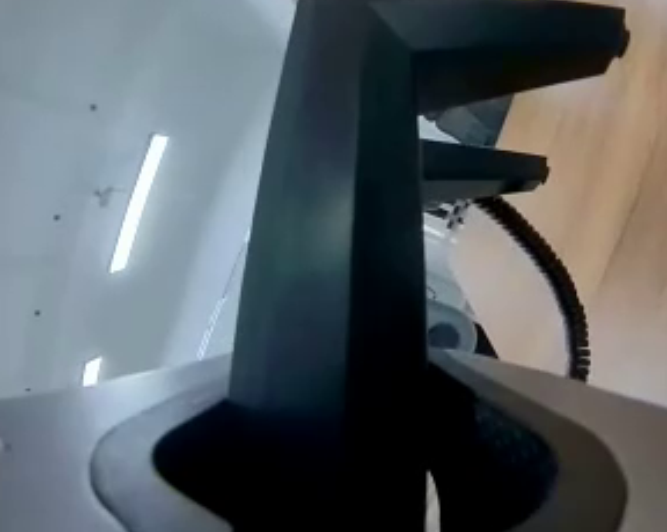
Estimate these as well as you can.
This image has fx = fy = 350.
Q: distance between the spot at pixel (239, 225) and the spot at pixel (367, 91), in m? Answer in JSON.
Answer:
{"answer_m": 4.123}
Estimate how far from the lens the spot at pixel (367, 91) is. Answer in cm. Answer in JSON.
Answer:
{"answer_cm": 8.8}
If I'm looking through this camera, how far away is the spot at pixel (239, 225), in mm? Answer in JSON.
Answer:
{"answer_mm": 4035}
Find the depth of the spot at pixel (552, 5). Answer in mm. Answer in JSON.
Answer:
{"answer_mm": 85}
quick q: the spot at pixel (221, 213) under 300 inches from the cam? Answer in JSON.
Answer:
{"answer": true}
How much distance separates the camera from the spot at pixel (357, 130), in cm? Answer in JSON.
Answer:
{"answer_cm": 8.7}
